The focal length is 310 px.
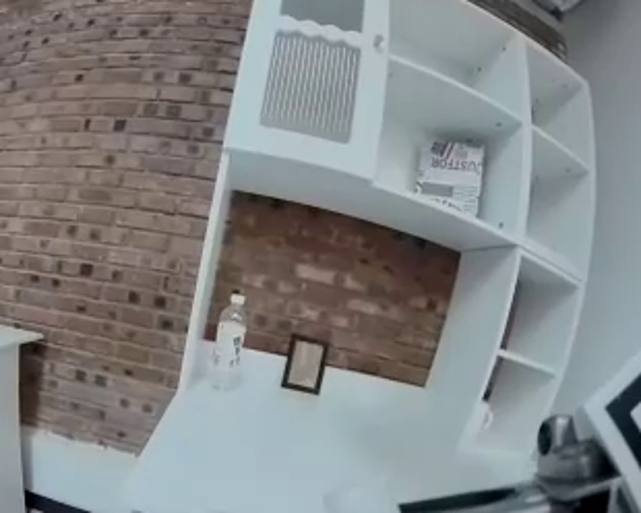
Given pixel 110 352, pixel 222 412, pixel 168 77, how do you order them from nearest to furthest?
pixel 222 412
pixel 110 352
pixel 168 77

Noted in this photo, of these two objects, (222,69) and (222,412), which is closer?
(222,412)

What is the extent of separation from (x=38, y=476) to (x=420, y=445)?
1259mm

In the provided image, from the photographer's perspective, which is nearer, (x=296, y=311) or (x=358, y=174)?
(x=358, y=174)

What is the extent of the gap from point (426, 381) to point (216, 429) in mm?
690

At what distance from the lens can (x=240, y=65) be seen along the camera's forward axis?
2.005 feet

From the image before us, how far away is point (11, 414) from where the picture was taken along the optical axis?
512mm

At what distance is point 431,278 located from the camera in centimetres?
101.9

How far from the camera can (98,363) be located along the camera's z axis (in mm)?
735

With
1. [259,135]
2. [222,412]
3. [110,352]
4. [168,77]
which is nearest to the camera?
[222,412]

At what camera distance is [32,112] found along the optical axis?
0.75 metres

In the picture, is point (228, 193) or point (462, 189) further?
point (462, 189)

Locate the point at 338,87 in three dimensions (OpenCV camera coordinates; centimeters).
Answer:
(5.1, -34.0, 66.0)

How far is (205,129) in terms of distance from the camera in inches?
34.72

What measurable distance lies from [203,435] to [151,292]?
0.54 meters

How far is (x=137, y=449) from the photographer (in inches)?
29.05

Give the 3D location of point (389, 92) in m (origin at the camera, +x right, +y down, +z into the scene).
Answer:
(0.190, -0.414, 0.834)

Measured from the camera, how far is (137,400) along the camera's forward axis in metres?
0.76

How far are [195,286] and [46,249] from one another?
1.638ft

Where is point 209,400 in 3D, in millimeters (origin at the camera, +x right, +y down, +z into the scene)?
(-210, 286, 553)

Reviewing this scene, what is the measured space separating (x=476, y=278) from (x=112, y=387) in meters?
1.10

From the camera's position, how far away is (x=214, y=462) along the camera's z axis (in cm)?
33.5

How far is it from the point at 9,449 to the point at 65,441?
205mm
